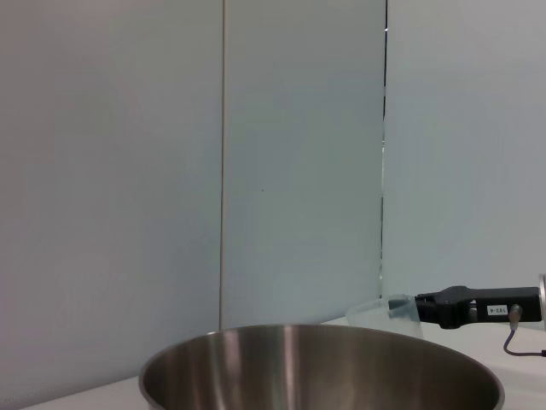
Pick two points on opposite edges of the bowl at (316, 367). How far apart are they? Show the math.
True size ≈ 21.6 cm
Edge pixels: (143, 367), (485, 367)
Size in the image = 485 - 143 = 342 px
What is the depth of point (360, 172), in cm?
89.7
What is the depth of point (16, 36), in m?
0.468
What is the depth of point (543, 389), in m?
0.523
